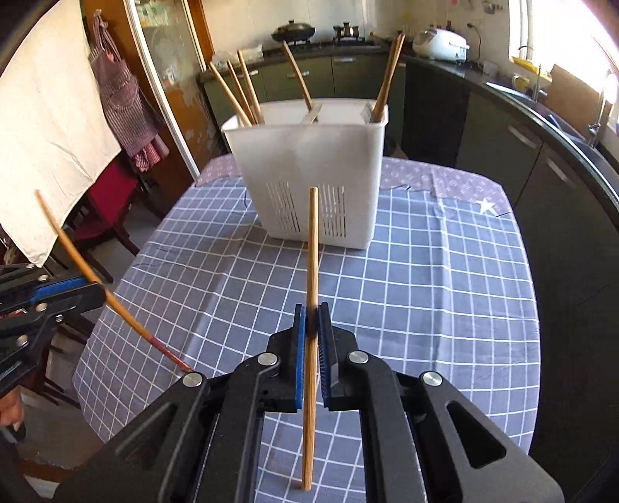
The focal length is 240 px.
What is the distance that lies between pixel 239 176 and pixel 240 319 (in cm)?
27.7

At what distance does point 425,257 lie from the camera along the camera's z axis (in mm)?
256

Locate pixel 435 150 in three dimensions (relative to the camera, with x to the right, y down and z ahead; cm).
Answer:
(68.3, -56.1, 105.6)

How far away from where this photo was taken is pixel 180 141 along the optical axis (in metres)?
0.99

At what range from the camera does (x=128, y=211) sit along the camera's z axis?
1090 mm

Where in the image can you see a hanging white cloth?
(47,128)

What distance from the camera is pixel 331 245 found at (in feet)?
0.94

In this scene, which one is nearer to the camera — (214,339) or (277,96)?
(214,339)

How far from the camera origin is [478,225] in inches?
10.69

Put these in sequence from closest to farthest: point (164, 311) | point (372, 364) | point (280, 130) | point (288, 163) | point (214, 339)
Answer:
point (372, 364), point (280, 130), point (288, 163), point (214, 339), point (164, 311)

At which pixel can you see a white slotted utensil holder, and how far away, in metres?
(310, 174), 0.202 metres

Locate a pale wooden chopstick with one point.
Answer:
[312,248]

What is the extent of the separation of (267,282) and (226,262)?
6.9 cm

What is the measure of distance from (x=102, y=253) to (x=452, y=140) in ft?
8.47

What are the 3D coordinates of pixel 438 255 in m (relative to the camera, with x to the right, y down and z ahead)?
(0.156, 0.000, 0.253)

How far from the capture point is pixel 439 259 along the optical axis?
250mm

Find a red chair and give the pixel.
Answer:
(105, 201)

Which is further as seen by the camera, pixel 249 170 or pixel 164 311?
pixel 164 311

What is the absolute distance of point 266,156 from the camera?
19.6cm

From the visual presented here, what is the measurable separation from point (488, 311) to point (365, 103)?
9.86 inches

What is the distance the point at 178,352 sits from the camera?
0.23 m
